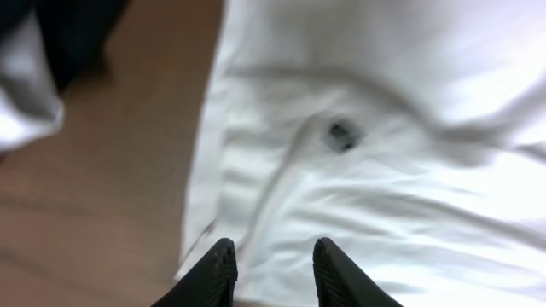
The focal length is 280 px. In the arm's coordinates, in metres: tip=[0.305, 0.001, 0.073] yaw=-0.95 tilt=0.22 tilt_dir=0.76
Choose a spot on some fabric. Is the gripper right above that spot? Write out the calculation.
Fabric: at (420, 71)
Going straight down, the gripper lands at: (277, 176)
Gap right in the image ≈ 0.079 m
Gap up in the image ≈ 0.066 m
Image right, in the arm's axes = (cos(yaw), sin(yaw)) = (cos(-0.95), sin(-0.95)) = (0.582, -0.813)
Image up, in the arm's axes = (-sin(yaw), cos(yaw)) = (0.813, 0.582)
Move = gap right × image right + gap up × image up = 0.079 × (0.582, -0.813) + 0.066 × (0.813, 0.582) = (0.100, -0.026) m
Target = tip + move = (0.305, 0.001) + (0.100, -0.026) = (0.405, -0.025) m
Length of the move = √(0.100² + (-0.026)²) = 0.103 m
Lined up (within 0.02 m)? 0.103 ≥ 0.02, so no
